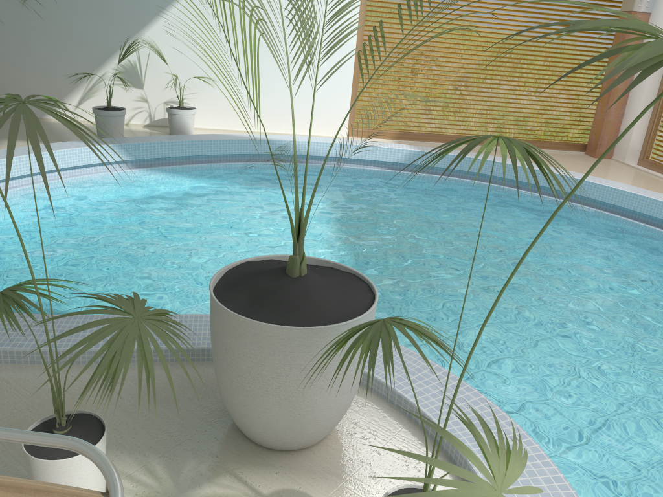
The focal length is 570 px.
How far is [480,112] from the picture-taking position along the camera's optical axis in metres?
15.3

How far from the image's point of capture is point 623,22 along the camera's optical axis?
897mm

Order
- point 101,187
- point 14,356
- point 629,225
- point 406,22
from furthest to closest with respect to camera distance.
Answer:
1. point 406,22
2. point 629,225
3. point 101,187
4. point 14,356

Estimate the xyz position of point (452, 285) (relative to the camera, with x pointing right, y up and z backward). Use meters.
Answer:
(0.98, -0.30, -4.65)

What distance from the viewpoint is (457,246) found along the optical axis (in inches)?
217

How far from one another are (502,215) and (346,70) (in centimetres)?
340

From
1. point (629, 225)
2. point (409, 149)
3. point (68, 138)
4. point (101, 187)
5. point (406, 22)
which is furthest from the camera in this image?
point (406, 22)

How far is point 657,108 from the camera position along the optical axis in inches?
339

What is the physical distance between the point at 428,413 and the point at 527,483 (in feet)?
1.62

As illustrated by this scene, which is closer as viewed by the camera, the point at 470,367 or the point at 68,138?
the point at 470,367

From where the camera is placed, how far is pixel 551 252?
18.4 feet

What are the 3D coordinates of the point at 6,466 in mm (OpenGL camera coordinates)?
(-1194, -803, -2111)

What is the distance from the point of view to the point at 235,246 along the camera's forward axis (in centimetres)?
501

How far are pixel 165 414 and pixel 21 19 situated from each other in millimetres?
7297

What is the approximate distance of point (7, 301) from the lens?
1734 mm

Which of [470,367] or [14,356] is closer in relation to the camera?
[14,356]

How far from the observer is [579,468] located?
108 inches

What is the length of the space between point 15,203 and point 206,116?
351cm

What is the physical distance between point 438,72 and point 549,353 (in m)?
13.1

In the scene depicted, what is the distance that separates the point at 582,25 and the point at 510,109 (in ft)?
49.0

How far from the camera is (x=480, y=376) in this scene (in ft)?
11.2

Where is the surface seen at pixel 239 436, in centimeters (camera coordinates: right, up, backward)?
(-38, -78, -237)

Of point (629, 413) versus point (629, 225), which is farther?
point (629, 225)
